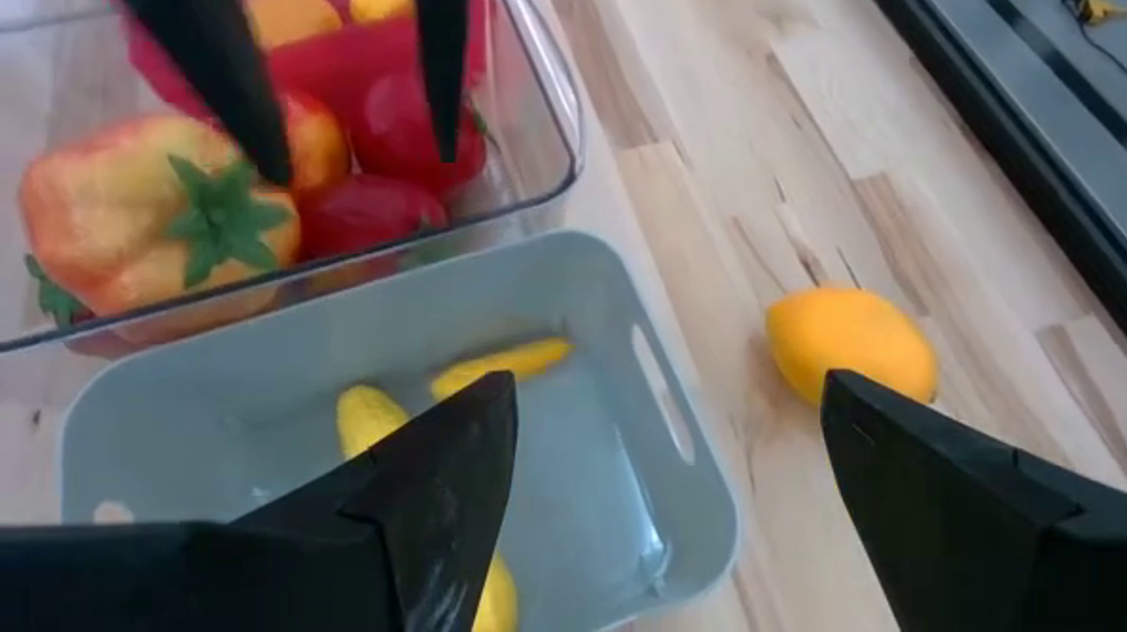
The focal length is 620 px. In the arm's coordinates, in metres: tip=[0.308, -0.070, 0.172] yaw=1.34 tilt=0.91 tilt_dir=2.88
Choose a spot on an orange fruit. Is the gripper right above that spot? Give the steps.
Orange fruit: at (851, 347)
Spot straight below the gripper: (618, 557)
Gap right in the picture: about 0.094 m
Gap up in the picture: about 0.077 m
Picture right, in the arm's axes = (cos(yaw), sin(yaw)) = (cos(1.34), sin(1.34)) = (0.229, 0.973)
Picture up, in the arm's axes = (-sin(yaw), cos(yaw)) = (-0.973, 0.229)
Move = gap right * picture right + gap up * picture up = 0.094 * (0.229, 0.973) + 0.077 * (-0.973, 0.229) = (-0.053, 0.109) m
Goal = tip + move = (0.308, -0.070) + (-0.053, 0.109) = (0.255, 0.039) m
Length of the move = sqrt((-0.053)^2 + 0.109^2) = 0.121 m
Lined up (within 0.02 m)? 0.121 >= 0.02, so no
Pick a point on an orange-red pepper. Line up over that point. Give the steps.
Orange-red pepper: at (154, 218)
Spot straight below the gripper: (618, 557)
Gap right in the picture: about -0.154 m
Gap up in the picture: about 0.081 m
Picture right, in the arm's axes = (cos(yaw), sin(yaw)) = (cos(1.34), sin(1.34)) = (0.229, 0.973)
Picture up, in the arm's axes = (-sin(yaw), cos(yaw)) = (-0.973, 0.229)
Move = gap right * picture right + gap up * picture up = -0.154 * (0.229, 0.973) + 0.081 * (-0.973, 0.229) = (-0.114, -0.131) m
Goal = tip + move = (0.308, -0.070) + (-0.114, -0.131) = (0.194, -0.201) m
Length of the move = sqrt((-0.114)^2 + (-0.131)^2) = 0.174 m
Lined up before moving (within 0.02 m)? 0.174 >= 0.02, so no
